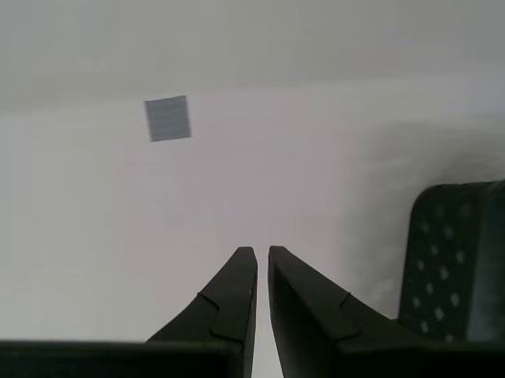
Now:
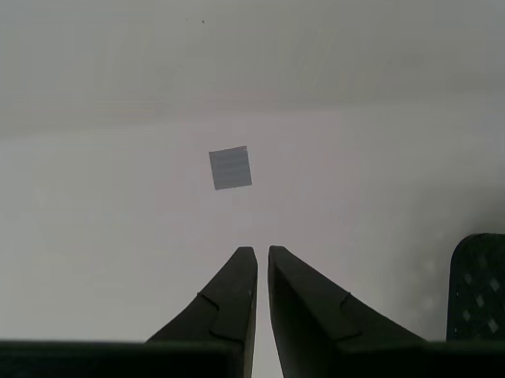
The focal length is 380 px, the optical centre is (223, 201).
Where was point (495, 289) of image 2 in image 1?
[449, 237]
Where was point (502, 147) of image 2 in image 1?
[468, 93]
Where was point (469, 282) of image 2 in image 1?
[425, 231]
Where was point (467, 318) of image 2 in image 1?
[422, 268]
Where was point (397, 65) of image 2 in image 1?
[359, 1]
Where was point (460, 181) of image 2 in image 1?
[422, 128]
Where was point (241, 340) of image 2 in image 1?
on the gripper
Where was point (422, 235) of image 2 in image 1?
[380, 183]
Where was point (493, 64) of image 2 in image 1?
[463, 3]
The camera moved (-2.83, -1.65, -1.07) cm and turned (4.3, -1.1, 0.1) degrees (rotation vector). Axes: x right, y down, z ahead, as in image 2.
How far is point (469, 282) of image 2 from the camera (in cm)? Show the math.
In image 1: (425, 231)
Lens distortion: small
Corrected for the turn = (425, 231) rotated by (-4.3, 1.1, -0.1) degrees = (436, 260)
Disparity in x = 436 - 469 = -33 px
Pixels from centre = 436 - 223 = 213 px
Depth = (focal length * move right - pixels from centre * move ahead) / disparity = (380 * (-2.83) - 213 * (-1.07)) / (-33) = (-1075.4 - (-227.91)) / (-33) = -847.49 / (-33) = 25.7 cm
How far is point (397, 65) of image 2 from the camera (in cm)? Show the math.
In image 1: (359, 1)
Lens distortion: small
Corrected for the turn = (359, 1) rotated by (-4.3, 1.1, -0.1) degrees = (362, 35)
Disparity in x = 362 - 397 = -35 px
Pixels from centre = 362 - 223 = 139 px
Depth = (focal length * move right - pixels from centre * move ahead) / disparity = (380 * (-2.83) - 139 * (-1.07)) / (-35) = (-1075.4 - (-148.73)) / (-35) = -926.67 / (-35) = 26.5 cm
